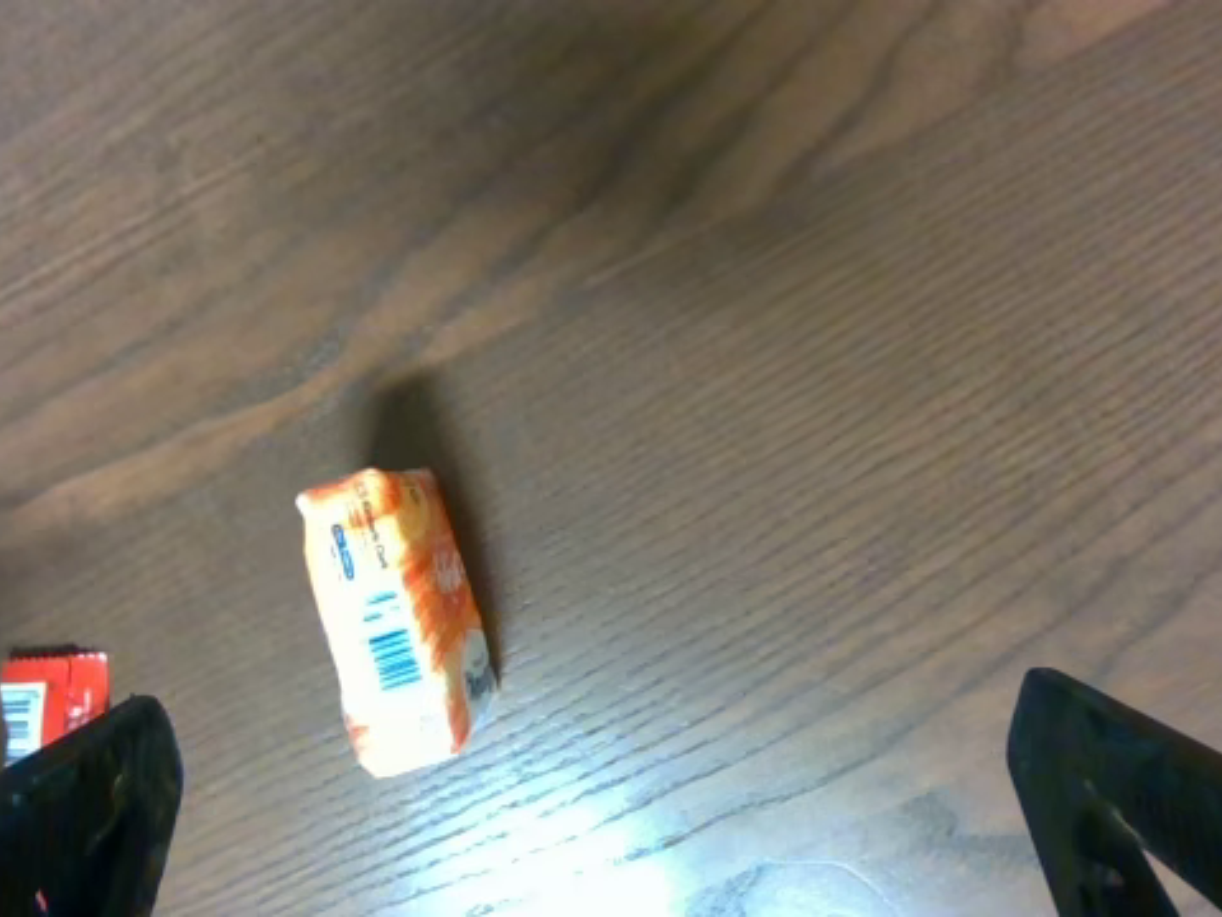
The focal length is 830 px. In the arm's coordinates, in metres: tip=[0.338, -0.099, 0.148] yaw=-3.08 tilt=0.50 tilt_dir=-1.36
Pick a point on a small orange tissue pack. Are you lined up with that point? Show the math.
Small orange tissue pack: at (398, 612)
Where the gripper would land: (619, 602)
Gap right in the picture ≈ -0.053 m
Gap up in the picture ≈ 0.002 m
Picture right, in the arm's axes = (cos(yaw), sin(yaw)) = (cos(-3.08), sin(-3.08)) = (-0.998, -0.062)
Picture up, in the arm's axes = (-sin(yaw), cos(yaw)) = (0.062, -0.998)
Move = gap right × picture right + gap up × picture up = -0.053 × (-0.998, -0.062) + 0.002 × (0.062, -0.998) = (0.053, 0.001) m
Goal = tip + move = (0.338, -0.099) + (0.053, 0.001) = (0.391, -0.098) m
Length of the move = √(0.053² + 0.001²) = 0.053 m
Lined up (within 0.02 m)? 0.053 ≥ 0.02, so no
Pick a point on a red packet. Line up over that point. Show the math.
Red packet: at (54, 678)
Where the gripper would land: (619, 602)
Gap right in the picture ≈ -0.184 m
Gap up in the picture ≈ -0.029 m
Picture right, in the arm's axes = (cos(yaw), sin(yaw)) = (cos(-3.08), sin(-3.08)) = (-0.998, -0.062)
Picture up, in the arm's axes = (-sin(yaw), cos(yaw)) = (0.062, -0.998)
Move = gap right × picture right + gap up × picture up = -0.184 × (-0.998, -0.062) + (-0.029) × (0.062, -0.998) = (0.182, 0.040) m
Goal = tip + move = (0.338, -0.099) + (0.182, 0.040) = (0.520, -0.059) m
Length of the move = √(0.182² + 0.040²) = 0.186 m
Lined up before moving (within 0.02 m)? 0.186 ≥ 0.02, so no
